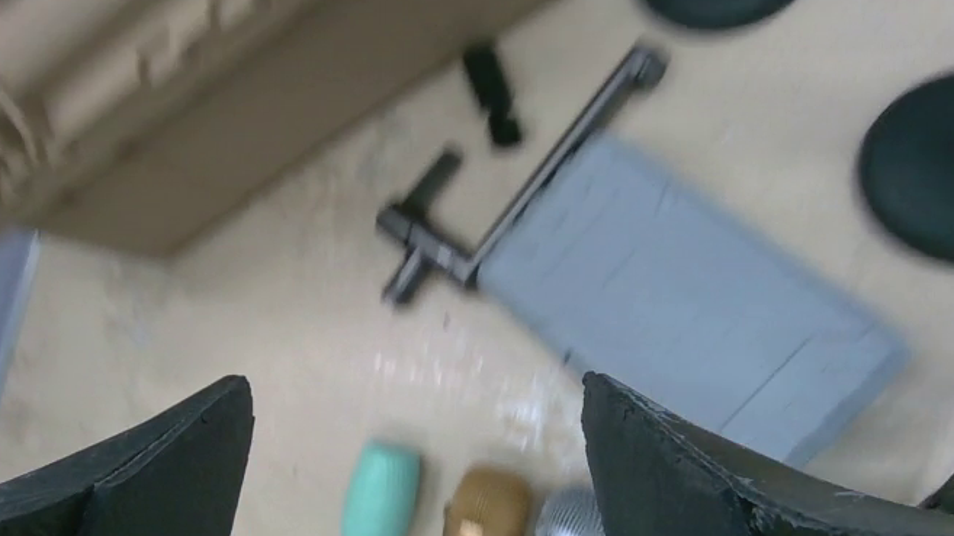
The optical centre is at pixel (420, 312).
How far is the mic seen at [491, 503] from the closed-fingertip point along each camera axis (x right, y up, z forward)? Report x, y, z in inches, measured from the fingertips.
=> (1.7, -3.2, 8.1)
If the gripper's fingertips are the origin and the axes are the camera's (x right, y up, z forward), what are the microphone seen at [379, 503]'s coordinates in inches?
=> (-0.9, -3.5, 9.2)
